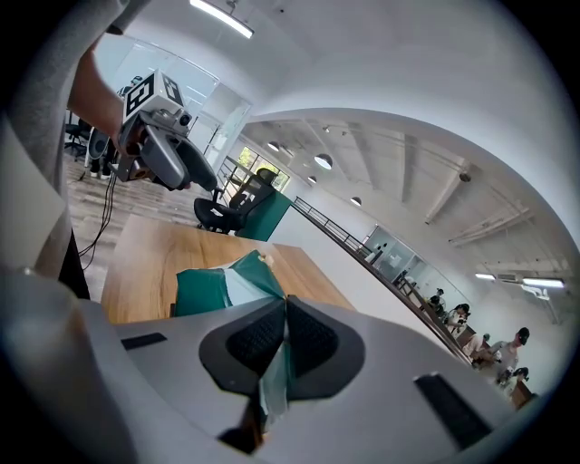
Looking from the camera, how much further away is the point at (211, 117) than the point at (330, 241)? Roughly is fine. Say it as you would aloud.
two hundred forty-seven centimetres
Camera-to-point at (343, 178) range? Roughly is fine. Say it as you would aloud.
six hundred thirty-five centimetres
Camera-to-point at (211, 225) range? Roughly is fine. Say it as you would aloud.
one hundred twenty-seven centimetres
